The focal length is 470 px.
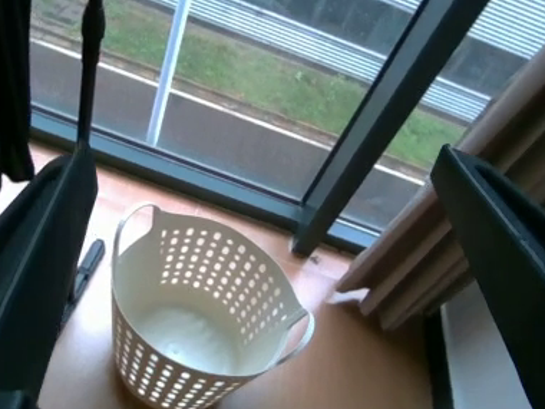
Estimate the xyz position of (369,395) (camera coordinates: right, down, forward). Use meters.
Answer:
(0.257, 0.516, 1.300)

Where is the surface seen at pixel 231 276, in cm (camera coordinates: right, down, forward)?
(-10.7, 18.0, 117.0)

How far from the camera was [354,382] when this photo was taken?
4.295 feet

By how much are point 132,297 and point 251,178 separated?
0.703 meters

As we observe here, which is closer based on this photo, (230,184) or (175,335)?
(175,335)

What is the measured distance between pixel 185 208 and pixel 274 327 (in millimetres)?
587

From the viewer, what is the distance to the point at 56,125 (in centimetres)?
143.6

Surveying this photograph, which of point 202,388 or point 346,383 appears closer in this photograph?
point 202,388

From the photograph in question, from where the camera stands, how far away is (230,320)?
1204mm

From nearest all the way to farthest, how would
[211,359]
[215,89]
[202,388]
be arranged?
[202,388] → [211,359] → [215,89]

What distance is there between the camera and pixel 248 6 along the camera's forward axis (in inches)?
48.98

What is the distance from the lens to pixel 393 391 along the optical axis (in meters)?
1.339

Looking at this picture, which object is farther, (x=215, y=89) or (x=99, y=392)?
(x=215, y=89)

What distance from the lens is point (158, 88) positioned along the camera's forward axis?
57.37 inches

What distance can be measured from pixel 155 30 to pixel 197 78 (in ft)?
0.636

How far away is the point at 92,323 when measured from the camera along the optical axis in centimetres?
112.1

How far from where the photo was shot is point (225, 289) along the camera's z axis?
1196 millimetres

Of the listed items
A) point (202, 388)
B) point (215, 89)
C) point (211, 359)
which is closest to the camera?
point (202, 388)

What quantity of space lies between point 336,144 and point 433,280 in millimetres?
523

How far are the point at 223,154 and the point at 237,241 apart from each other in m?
0.614

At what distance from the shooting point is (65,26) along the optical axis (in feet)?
4.249

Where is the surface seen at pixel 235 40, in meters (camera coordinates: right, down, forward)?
(-0.110, -0.477, 1.323)

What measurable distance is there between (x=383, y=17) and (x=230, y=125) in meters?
0.589
